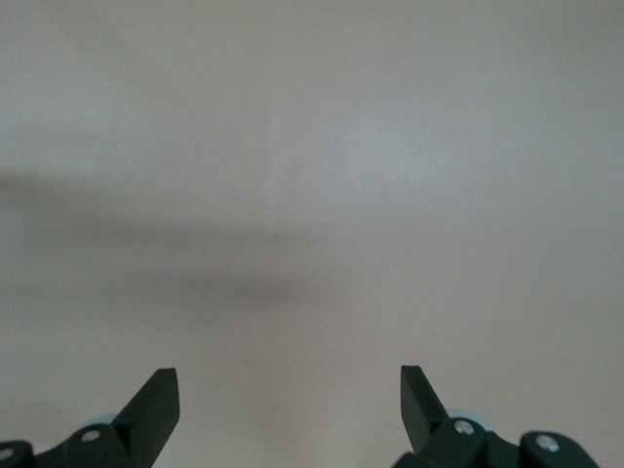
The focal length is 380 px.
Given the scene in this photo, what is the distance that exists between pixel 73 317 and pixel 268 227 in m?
0.378

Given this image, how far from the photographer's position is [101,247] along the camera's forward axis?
2.059ft

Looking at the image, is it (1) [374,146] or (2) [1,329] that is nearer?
(1) [374,146]

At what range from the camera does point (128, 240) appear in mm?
624

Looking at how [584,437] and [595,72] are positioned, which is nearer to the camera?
[595,72]

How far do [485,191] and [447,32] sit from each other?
0.805 ft

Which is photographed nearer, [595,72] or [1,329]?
[595,72]

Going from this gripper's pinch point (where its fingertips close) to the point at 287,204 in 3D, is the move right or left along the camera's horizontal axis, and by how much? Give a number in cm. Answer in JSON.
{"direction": "left", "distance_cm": 3.3}

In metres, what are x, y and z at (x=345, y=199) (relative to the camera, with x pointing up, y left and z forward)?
(0.057, -0.049, 0.599)

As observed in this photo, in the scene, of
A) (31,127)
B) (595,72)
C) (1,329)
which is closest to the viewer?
(595,72)

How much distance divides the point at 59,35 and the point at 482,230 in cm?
72.9

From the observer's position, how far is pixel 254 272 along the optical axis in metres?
0.622

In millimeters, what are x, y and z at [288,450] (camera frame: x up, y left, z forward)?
(-383, 47, 666)

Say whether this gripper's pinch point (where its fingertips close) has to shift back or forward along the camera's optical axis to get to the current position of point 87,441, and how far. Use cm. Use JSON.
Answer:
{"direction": "back", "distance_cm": 6.3}

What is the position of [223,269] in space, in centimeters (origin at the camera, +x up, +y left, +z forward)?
(-5.6, 15.0, 62.4)

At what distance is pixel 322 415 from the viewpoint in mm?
654

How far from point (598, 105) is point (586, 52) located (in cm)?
8.0

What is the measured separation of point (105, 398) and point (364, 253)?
0.525 metres

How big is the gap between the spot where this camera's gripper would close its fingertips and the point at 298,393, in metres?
0.530

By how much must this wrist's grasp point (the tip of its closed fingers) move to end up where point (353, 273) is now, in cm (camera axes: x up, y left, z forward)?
(-0.2, -7.4, 45.1)

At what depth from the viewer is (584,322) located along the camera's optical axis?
60.8cm

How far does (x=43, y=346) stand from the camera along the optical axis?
2.157ft

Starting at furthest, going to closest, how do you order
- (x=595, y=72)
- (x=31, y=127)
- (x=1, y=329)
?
1. (x=1, y=329)
2. (x=31, y=127)
3. (x=595, y=72)

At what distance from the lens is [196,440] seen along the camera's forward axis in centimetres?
67.1

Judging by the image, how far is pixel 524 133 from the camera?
57.2cm

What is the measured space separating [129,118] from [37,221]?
23.7 centimetres

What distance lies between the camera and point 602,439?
25.00 inches
